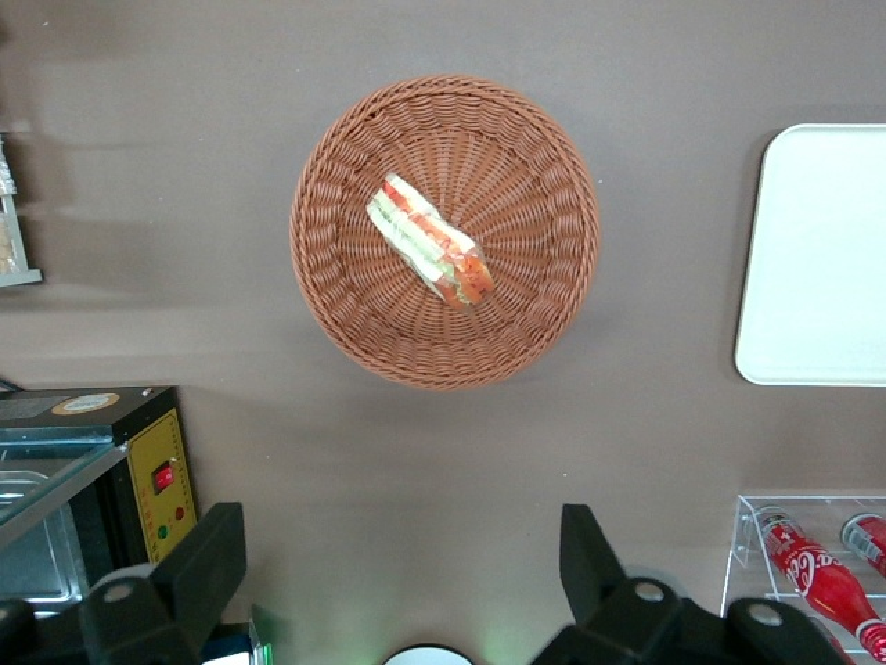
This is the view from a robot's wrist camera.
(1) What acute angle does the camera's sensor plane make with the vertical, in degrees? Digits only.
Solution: 76
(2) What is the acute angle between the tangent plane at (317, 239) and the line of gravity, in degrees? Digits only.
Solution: 26
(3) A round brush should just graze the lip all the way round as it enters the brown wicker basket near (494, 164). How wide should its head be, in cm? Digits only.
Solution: 27.5
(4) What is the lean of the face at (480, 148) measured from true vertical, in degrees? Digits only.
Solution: 87
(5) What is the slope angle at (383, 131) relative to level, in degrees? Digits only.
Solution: 56
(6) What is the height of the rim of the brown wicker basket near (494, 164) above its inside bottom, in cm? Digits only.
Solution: 4.9
